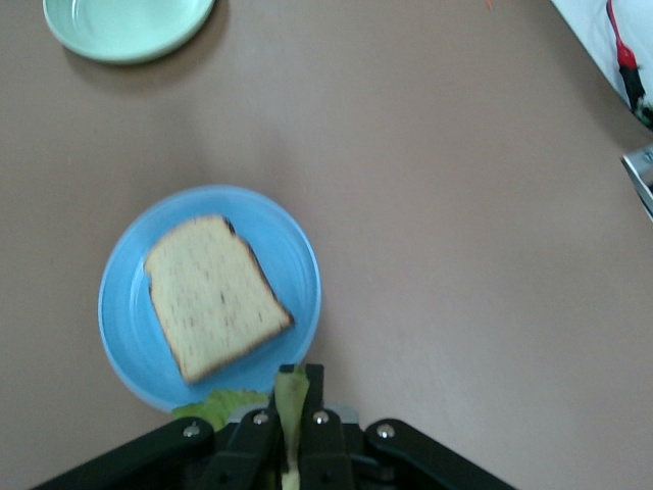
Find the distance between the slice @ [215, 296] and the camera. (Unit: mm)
343 millimeters
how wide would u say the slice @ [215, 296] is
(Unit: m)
0.100 meters
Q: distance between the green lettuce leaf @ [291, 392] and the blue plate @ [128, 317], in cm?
27.0 centimeters
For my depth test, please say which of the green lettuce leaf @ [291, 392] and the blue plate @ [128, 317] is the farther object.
The blue plate
